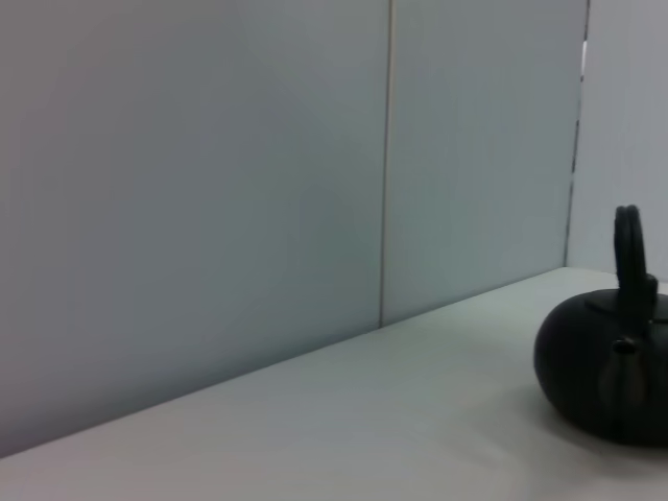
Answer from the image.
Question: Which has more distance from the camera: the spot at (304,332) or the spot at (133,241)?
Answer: The spot at (304,332).

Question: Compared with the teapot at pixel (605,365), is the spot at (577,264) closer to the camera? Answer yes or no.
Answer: No.

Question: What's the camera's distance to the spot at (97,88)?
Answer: 42.0 cm.

